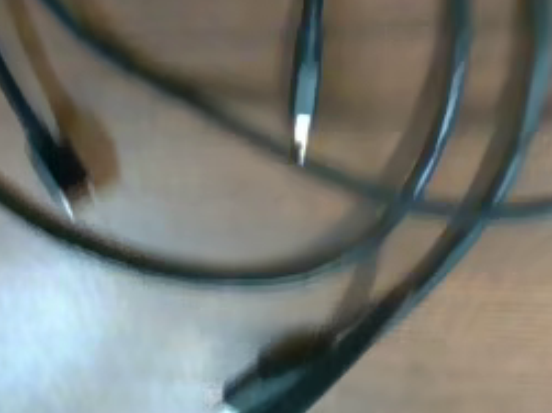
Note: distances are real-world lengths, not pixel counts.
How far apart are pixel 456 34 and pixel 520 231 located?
0.201ft

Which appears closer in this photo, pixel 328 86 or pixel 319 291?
pixel 328 86

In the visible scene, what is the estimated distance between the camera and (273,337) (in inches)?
10.34

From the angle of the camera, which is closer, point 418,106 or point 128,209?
point 418,106

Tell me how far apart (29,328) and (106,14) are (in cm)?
14.5

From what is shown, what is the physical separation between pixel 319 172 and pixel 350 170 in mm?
11

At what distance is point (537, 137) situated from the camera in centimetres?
19.6

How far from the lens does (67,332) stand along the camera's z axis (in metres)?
0.310

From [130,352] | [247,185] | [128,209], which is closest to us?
[247,185]

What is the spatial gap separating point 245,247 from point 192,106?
5.1 cm

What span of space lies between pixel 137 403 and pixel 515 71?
0.681 ft

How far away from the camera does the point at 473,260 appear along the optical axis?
21.7 centimetres

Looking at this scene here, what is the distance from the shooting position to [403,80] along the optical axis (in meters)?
0.208

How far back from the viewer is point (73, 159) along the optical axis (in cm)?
27.1

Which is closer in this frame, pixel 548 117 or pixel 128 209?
pixel 548 117

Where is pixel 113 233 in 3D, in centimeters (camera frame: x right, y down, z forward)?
(-6.0, 1.1, 27.9)

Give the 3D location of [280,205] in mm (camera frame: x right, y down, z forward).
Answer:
(2, 0, 242)

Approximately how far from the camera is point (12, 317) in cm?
32.1

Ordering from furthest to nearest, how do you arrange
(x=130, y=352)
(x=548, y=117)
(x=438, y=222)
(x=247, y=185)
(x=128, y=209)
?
(x=130, y=352)
(x=128, y=209)
(x=247, y=185)
(x=438, y=222)
(x=548, y=117)

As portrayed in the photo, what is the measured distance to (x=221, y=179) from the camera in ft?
0.816

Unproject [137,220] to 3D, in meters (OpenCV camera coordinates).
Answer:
(-0.050, 0.006, 0.271)

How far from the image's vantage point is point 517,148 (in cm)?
20.0

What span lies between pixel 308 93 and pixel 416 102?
1.31 inches
